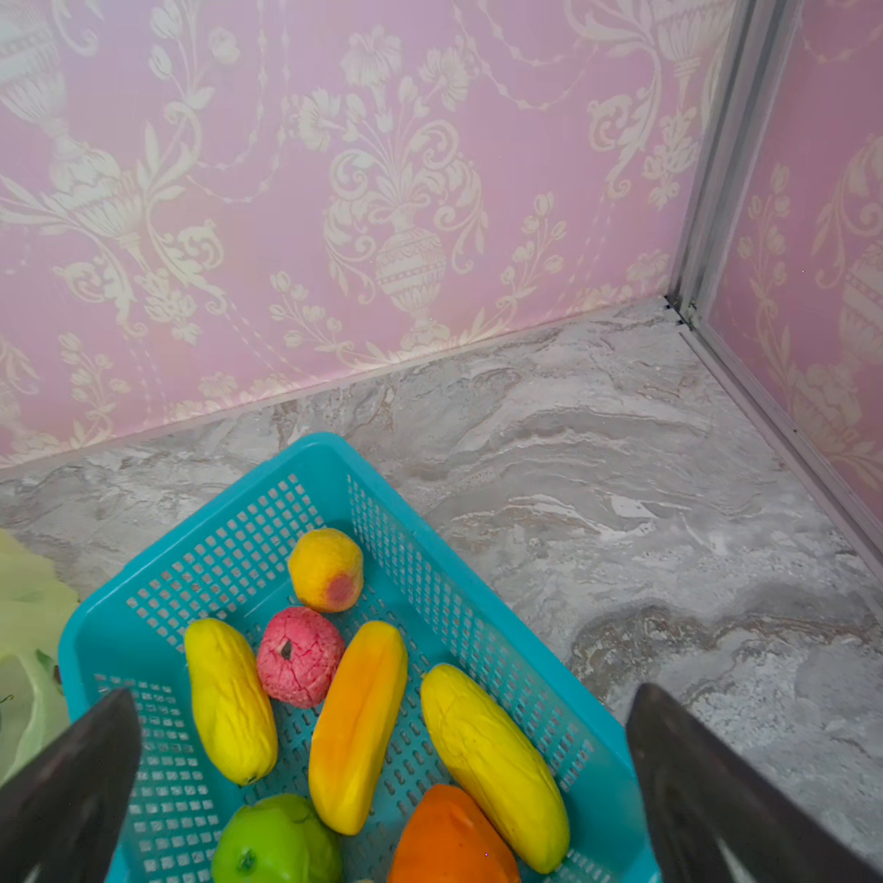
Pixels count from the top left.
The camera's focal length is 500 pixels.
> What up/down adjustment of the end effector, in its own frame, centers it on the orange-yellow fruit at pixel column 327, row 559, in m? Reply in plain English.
In the tool frame, the vertical correction needed to align with the orange-yellow fruit at pixel column 327, row 559 is 0.190 metres down.
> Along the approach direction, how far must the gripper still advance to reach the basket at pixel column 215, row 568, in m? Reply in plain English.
The fingertips would come level with the basket at pixel column 215, row 568 after a forward move of 0.278 metres.
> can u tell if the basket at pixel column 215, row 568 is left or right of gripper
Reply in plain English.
Relative to my fingers, the basket at pixel column 215, row 568 is on my left.
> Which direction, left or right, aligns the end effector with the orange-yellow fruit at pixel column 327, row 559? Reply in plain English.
Aligning the TCP with the orange-yellow fruit at pixel column 327, row 559 requires a shift to the left.
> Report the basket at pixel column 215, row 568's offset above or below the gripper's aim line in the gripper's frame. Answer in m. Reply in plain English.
In the gripper frame, the vertical correction needed to align with the basket at pixel column 215, row 568 is 0.211 metres down.
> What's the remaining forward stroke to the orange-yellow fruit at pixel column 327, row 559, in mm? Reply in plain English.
The along-axis distance from the fingertips to the orange-yellow fruit at pixel column 327, row 559 works out to 264 millimetres.
